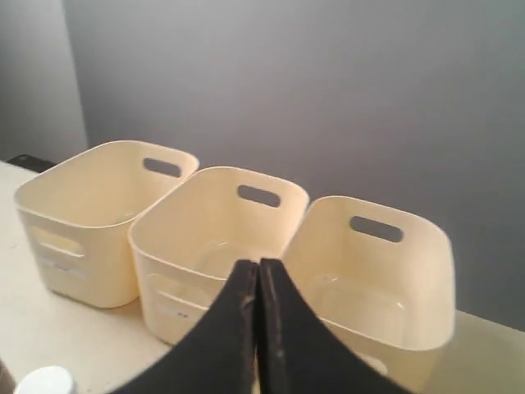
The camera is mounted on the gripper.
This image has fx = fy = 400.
**Question:** if the hand moves 50 centimetres straight ahead, does it still fall short of the white cap
Reply YES or NO.
**Answer:** NO

**Question:** Which horizontal and vertical shift centers the end effector on the white cap in cm? A rough figure will do. Don't use digits.
**Answer:** left by twenty-three centimetres, down by twenty-nine centimetres

